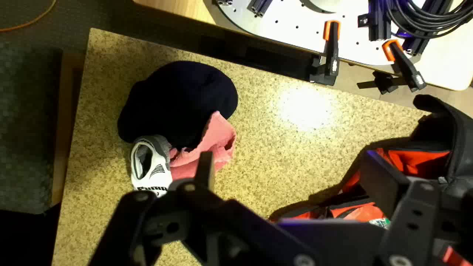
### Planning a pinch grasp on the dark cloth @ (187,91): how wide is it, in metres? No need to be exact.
Approx. 0.19 metres

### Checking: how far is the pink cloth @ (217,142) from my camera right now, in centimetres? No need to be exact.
Approx. 49 centimetres

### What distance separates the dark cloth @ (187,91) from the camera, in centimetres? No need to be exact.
Approx. 43 centimetres

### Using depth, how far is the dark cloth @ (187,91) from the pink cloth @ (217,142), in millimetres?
Approx. 111 millimetres

